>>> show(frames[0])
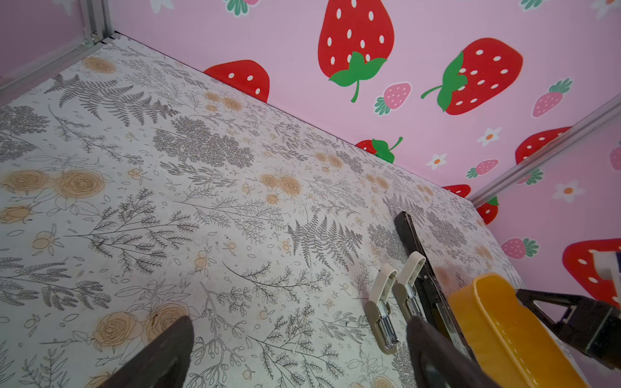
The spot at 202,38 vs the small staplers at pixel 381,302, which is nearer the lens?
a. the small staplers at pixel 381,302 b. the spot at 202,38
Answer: a
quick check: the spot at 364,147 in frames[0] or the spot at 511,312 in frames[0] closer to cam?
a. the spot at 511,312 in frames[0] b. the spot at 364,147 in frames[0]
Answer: a
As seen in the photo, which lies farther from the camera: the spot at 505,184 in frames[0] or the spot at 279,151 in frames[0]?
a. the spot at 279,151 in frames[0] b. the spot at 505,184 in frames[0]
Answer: b
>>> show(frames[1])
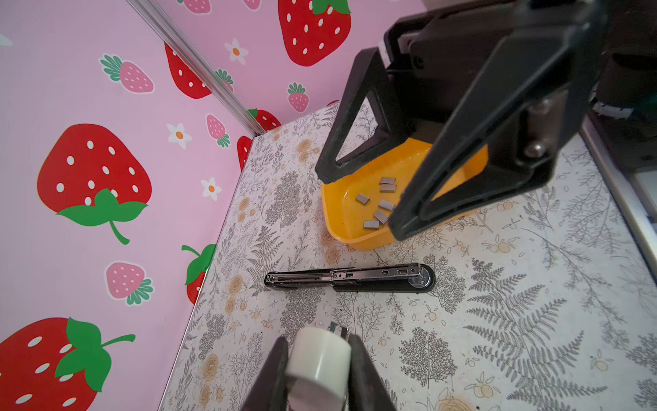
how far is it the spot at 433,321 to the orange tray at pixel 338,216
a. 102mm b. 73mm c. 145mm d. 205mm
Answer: d
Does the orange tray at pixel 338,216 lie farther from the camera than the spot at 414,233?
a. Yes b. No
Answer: a
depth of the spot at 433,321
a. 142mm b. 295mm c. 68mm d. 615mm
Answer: b
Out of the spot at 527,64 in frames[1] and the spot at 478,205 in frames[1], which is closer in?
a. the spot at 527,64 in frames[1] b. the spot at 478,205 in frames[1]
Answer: a
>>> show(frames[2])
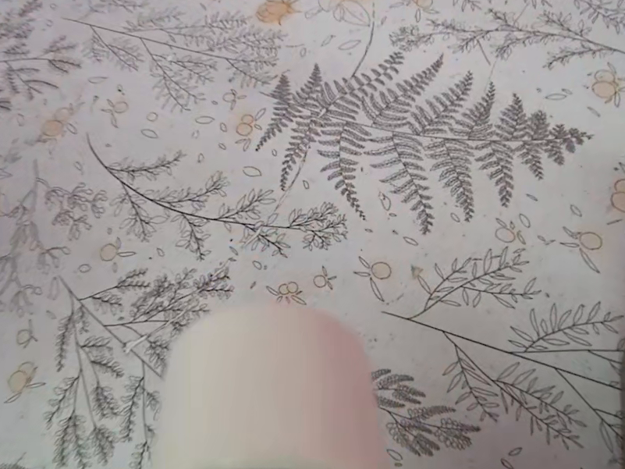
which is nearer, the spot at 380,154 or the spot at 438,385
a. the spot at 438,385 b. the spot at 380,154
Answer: a
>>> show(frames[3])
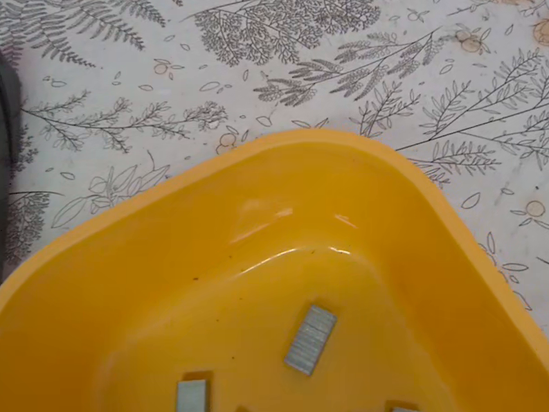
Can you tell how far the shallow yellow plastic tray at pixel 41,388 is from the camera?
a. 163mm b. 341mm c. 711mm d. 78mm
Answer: a
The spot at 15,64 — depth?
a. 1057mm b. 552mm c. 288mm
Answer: c
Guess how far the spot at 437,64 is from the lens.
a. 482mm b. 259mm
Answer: b
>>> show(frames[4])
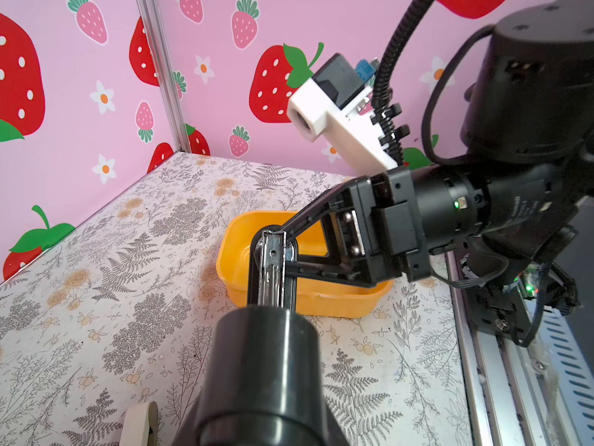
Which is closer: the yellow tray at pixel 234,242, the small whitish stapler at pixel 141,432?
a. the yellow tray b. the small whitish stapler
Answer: b
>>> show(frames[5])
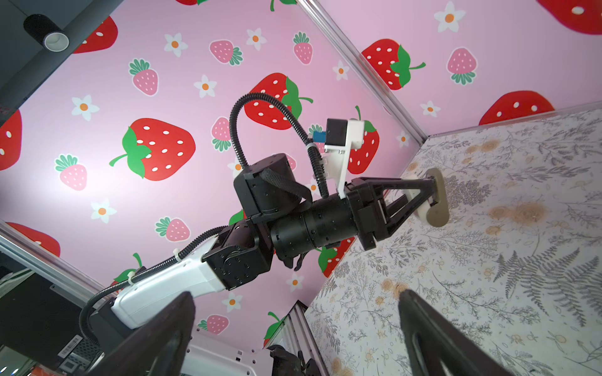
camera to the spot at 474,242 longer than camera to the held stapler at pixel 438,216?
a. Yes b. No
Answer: a
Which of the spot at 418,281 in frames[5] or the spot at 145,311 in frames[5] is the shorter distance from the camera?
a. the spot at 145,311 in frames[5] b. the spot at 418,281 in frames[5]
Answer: a
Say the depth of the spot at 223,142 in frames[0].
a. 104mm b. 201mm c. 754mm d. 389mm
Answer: d
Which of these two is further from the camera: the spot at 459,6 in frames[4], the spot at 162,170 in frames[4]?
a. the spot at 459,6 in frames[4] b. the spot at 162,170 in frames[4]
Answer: b
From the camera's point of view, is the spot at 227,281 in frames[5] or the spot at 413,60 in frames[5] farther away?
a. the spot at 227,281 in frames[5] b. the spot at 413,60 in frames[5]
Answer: b
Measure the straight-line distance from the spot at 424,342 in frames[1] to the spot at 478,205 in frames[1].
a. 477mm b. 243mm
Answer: b
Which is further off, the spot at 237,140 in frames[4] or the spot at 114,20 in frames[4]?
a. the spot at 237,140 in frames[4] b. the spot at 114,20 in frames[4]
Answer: a
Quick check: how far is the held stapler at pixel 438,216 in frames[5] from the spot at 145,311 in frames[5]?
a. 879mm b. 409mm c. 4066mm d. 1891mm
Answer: b
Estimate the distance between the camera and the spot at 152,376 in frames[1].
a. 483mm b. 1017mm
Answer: a
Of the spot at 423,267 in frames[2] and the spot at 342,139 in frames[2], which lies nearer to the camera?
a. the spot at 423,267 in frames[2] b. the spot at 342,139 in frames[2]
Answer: a
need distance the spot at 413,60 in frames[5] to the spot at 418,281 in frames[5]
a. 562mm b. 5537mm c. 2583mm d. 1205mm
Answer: a
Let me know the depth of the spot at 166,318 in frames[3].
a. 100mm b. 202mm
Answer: b
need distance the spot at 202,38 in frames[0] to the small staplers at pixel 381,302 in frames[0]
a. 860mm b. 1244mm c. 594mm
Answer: c
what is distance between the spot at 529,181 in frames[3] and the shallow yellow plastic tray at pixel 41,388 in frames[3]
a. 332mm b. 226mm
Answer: b
